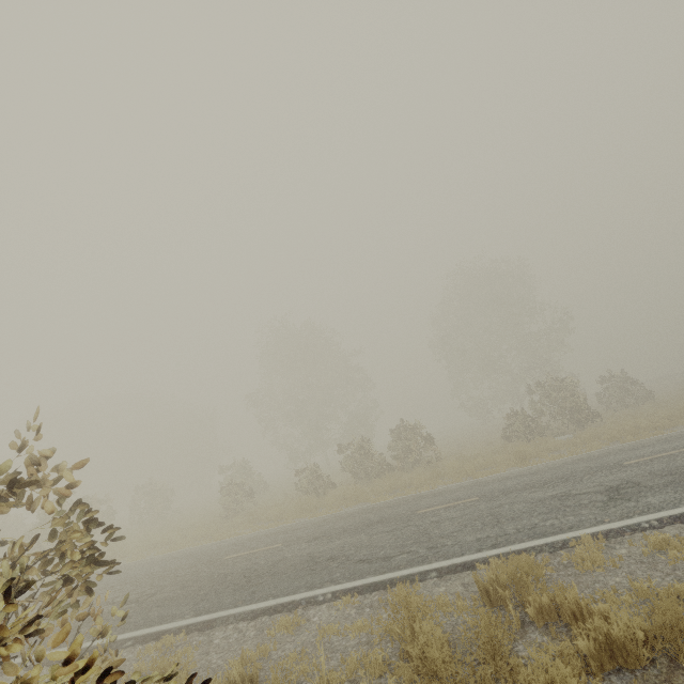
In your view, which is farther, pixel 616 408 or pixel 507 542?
pixel 616 408

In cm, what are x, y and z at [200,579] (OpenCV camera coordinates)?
(-358, 601, 864)

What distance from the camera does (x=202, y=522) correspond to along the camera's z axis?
1861 centimetres

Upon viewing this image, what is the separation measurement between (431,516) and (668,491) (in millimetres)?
4992

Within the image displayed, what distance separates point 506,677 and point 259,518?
15.8 metres

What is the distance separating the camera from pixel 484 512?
8281 mm

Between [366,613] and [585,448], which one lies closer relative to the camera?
[366,613]

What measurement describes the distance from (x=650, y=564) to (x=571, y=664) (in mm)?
2584

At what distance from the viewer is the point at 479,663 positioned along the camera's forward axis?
382cm

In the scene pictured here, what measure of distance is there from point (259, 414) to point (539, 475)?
32094 mm

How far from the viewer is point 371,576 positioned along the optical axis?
6.46 metres

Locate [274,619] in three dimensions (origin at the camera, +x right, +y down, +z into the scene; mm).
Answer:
(-1199, 4900, 6043)

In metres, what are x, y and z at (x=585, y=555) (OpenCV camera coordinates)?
(3.70, 3.24, 5.20)

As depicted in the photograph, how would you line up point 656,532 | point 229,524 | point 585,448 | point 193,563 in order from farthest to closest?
point 229,524 → point 585,448 → point 193,563 → point 656,532

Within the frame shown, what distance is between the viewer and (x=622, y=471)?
873 centimetres

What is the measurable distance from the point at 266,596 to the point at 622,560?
6160mm

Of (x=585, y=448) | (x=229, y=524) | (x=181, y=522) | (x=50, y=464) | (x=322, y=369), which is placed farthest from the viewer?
(x=50, y=464)

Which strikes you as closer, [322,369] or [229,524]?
[229,524]

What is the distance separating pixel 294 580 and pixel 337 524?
393cm

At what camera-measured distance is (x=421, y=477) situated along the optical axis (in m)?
16.4
